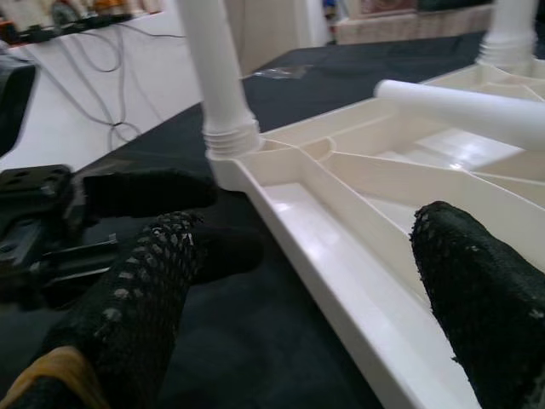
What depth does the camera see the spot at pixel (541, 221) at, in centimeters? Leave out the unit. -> 16.6
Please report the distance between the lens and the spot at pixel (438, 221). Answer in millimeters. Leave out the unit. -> 85
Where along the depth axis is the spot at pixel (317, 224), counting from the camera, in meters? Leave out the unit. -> 0.241
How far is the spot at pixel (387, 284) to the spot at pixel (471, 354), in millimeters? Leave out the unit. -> 120
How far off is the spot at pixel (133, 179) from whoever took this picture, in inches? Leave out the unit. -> 8.2
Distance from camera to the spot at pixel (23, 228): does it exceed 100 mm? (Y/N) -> Y
